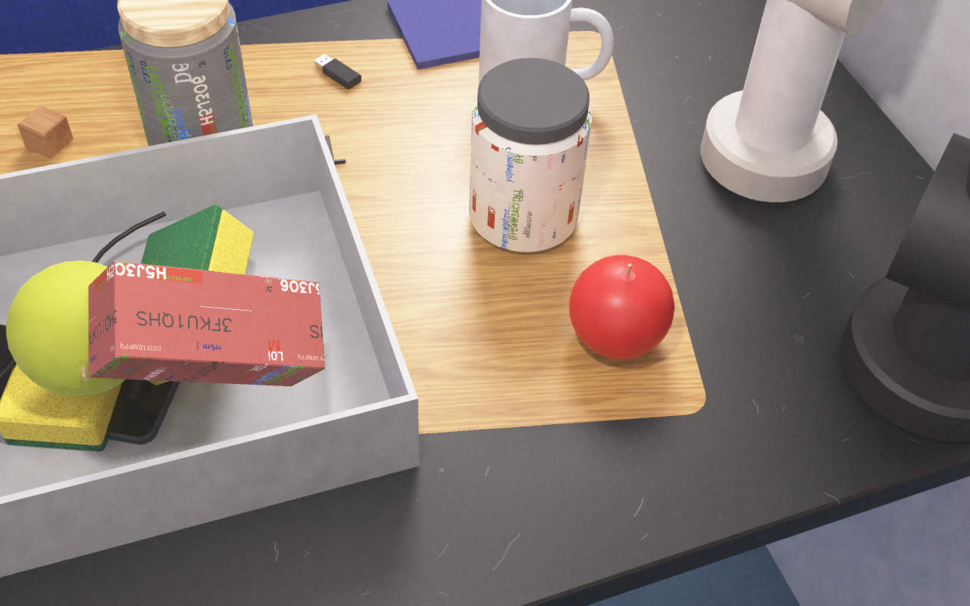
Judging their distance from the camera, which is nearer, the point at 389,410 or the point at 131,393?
the point at 389,410

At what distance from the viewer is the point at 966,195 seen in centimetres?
66.6

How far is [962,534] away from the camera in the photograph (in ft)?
3.377

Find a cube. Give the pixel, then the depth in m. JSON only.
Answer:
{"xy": [45, 131], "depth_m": 0.886}

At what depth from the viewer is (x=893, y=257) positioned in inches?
34.16

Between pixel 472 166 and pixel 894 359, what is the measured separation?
315mm

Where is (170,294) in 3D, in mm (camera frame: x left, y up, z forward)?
(174, 5, 642)

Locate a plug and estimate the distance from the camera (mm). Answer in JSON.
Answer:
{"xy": [338, 71], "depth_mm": 969}

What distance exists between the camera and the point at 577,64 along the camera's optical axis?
999 mm

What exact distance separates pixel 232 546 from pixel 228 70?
13.03 inches

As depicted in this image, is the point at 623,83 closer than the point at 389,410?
No

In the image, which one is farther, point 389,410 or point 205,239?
point 205,239

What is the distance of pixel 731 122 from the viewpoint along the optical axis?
0.905 meters

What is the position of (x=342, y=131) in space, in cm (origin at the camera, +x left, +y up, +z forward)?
(11.5, 13.8, 93.5)

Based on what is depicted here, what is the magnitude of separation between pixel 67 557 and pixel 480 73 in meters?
0.492

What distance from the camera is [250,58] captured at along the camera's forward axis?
989mm

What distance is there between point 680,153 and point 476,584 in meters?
0.410

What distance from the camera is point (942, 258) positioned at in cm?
67.6

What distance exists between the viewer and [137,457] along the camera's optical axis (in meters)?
0.732
